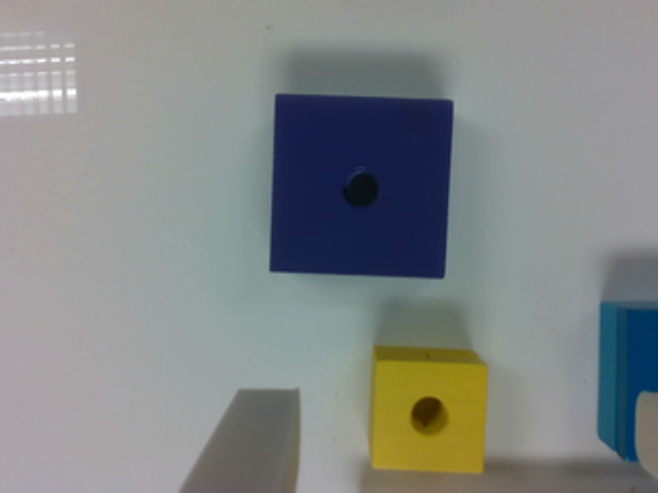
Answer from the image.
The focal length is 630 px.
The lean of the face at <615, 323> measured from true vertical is 2 degrees.
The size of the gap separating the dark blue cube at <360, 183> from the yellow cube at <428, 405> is 0.037 m.
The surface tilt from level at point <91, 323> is 0 degrees.
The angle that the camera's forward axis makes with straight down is 3 degrees.
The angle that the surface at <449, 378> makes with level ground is 1 degree.
